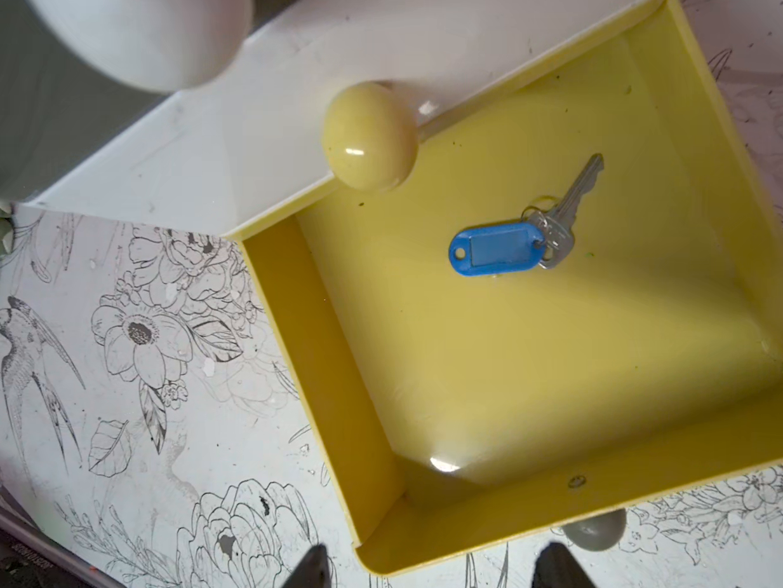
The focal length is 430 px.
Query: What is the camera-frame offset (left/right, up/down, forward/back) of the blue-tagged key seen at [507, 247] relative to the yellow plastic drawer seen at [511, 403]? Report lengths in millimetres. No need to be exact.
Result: left: 4; up: 75; back: 9
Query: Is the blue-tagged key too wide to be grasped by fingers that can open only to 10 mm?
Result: Yes.
